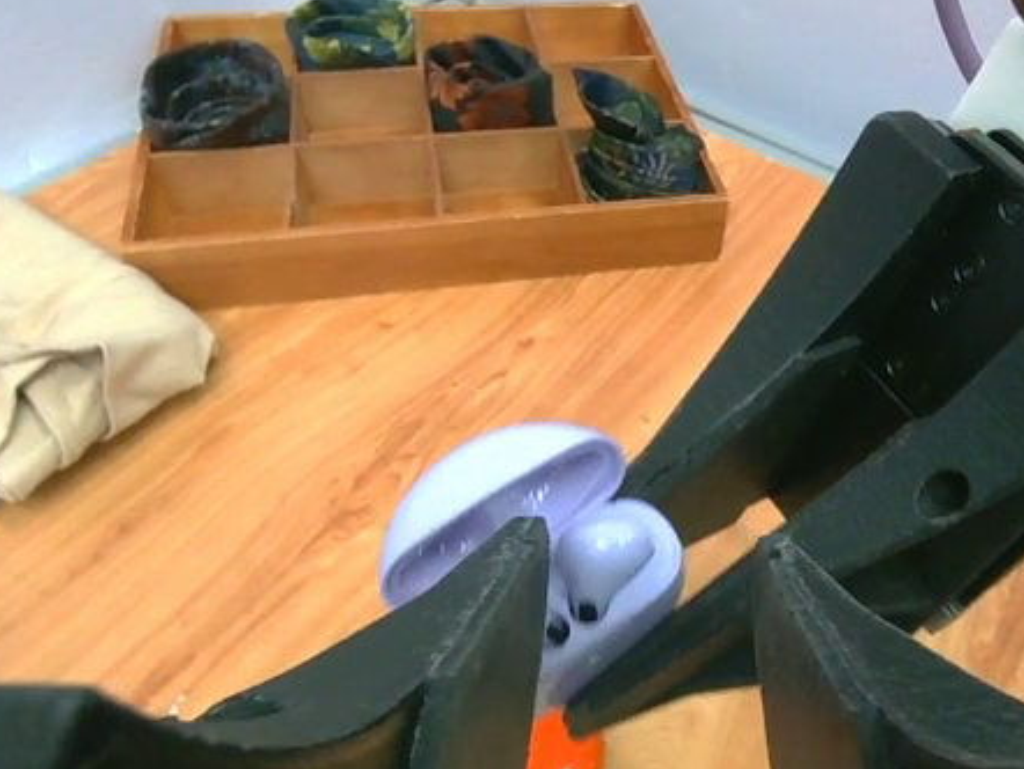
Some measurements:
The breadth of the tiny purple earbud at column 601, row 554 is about 0.5 inches.
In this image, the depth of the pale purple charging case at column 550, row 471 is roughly 6.1 inches.
